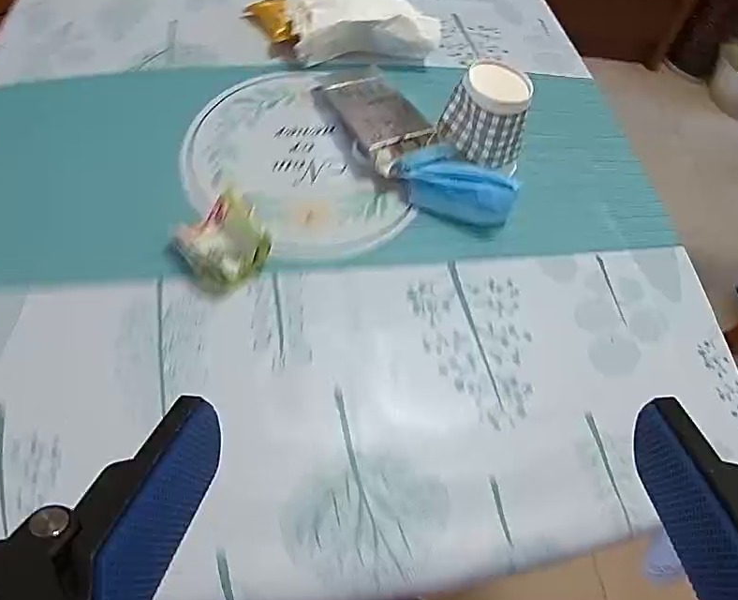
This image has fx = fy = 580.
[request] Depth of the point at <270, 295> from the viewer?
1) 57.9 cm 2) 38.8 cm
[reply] 2) 38.8 cm
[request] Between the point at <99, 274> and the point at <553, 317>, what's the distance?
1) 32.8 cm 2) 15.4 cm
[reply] 1) 32.8 cm
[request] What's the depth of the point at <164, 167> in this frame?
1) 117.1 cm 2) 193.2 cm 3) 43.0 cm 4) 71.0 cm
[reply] 3) 43.0 cm
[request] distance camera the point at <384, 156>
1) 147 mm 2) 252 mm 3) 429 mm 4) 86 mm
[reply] 3) 429 mm
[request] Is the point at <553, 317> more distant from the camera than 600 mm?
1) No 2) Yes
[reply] 1) No
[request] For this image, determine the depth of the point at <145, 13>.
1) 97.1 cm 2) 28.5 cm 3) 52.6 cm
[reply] 3) 52.6 cm
